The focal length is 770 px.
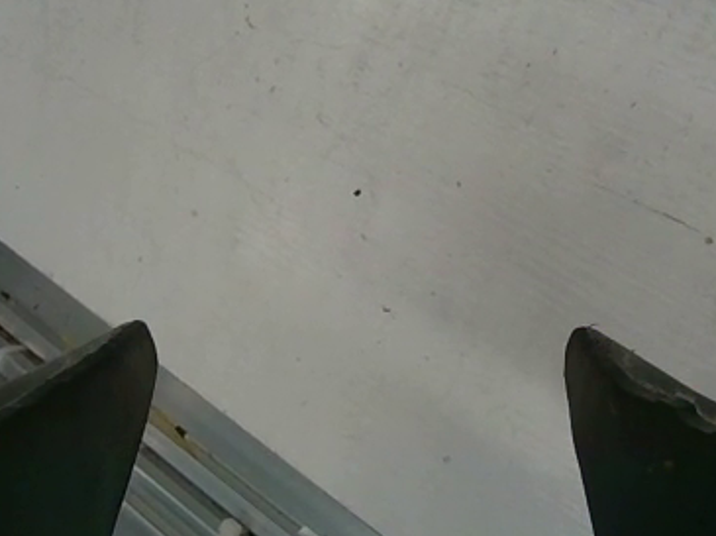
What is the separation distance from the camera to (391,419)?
0.981ft

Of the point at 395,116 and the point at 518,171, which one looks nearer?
the point at 518,171

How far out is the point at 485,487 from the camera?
28.0 centimetres

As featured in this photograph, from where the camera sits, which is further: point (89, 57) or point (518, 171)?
point (89, 57)

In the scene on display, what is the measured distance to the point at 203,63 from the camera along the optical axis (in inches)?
13.73

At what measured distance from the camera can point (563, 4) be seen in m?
0.27

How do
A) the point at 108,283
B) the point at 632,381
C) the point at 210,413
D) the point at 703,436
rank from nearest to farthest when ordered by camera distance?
the point at 703,436 → the point at 632,381 → the point at 210,413 → the point at 108,283

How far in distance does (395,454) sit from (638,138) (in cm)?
14.8

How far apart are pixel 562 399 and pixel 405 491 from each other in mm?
72

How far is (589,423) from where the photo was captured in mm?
131

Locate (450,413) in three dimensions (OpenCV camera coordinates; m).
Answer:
(0.035, 0.054, 0.287)

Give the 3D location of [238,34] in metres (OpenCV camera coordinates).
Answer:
(-0.053, -0.103, 0.340)

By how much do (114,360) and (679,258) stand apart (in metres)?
0.19

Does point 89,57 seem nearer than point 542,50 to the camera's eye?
No

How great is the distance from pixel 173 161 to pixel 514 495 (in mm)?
208

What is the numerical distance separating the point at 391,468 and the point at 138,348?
176 millimetres

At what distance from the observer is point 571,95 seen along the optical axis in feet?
0.88

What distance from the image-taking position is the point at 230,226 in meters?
0.34

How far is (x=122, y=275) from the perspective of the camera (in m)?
0.37

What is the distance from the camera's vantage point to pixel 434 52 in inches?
11.58

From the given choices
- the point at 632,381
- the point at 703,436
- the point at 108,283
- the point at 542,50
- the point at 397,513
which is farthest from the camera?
the point at 108,283

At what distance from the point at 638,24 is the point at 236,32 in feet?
0.56

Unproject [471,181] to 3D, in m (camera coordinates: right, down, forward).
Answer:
(0.043, -0.032, 0.286)
